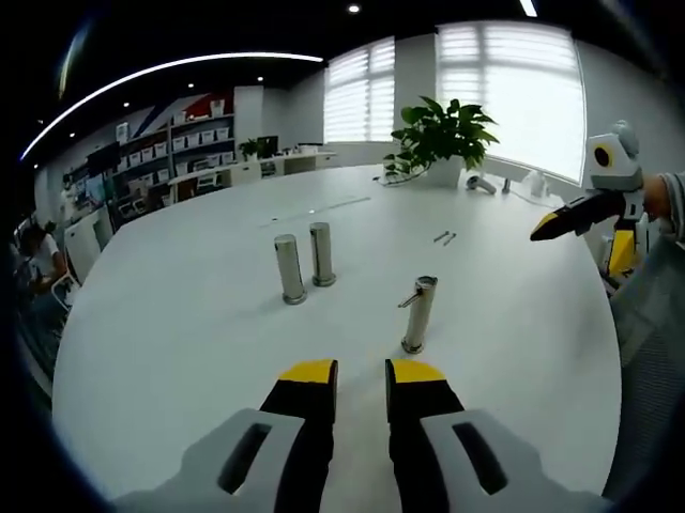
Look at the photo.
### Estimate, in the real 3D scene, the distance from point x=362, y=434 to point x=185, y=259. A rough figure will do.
~35 centimetres

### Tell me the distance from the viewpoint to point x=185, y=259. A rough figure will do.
Looks like 29 centimetres.

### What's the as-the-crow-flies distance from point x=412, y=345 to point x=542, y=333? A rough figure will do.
About 14 centimetres.

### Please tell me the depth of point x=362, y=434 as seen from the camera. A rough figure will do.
Estimated at 11 centimetres.

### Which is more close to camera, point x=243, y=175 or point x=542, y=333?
It's point x=542, y=333.

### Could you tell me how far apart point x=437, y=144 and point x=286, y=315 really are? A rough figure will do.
The distance is about 76 centimetres.

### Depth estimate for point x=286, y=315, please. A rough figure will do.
Maybe 20 centimetres.

